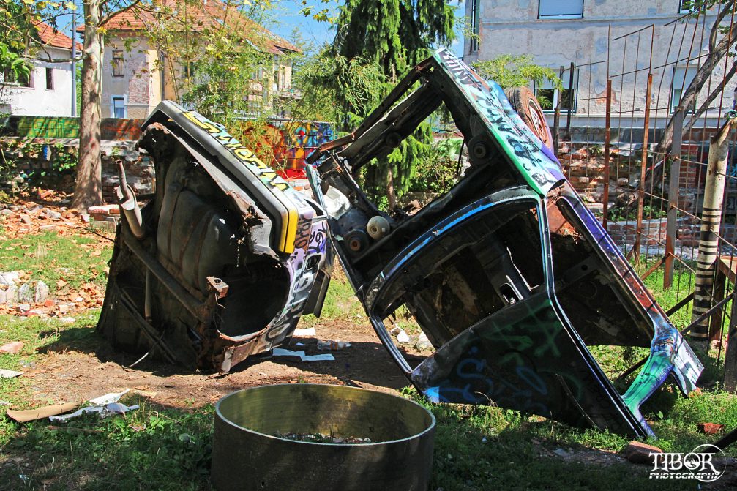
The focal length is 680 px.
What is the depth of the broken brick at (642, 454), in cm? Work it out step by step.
Edges: (621, 453), (662, 451)
True span ≈ 24.8 cm
Apparent span = √((662 − 621)² + (453 − 451)²) = 41 px
Distance from the camera = focal length × true span / apparent span = 680 × 24.8 / 41 = 411.3 cm
